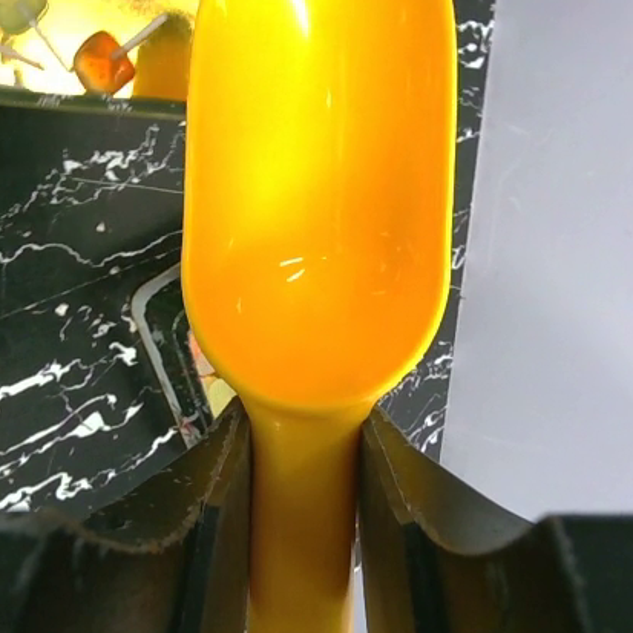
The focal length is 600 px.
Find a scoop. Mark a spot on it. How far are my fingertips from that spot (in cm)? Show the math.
Where the fingertips would meet: at (303, 406), depth ~ 14.9 cm
Scoop: at (321, 134), depth ~ 11.6 cm
Forward = object depth - fingertip depth = 11.6 - 14.9 = -3.3 cm
Right of the fingertips ~ 0.4 cm
Down from the fingertips ~ -5.7 cm
Total distance = sqrt(forward**2 + right**2 + down**2) = sqrt((-3.3)**2 + 0.4**2 + (-5.7)**2) = 6.6 cm
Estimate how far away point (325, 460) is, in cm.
12.2
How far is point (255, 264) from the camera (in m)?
0.120
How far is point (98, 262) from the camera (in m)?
0.330
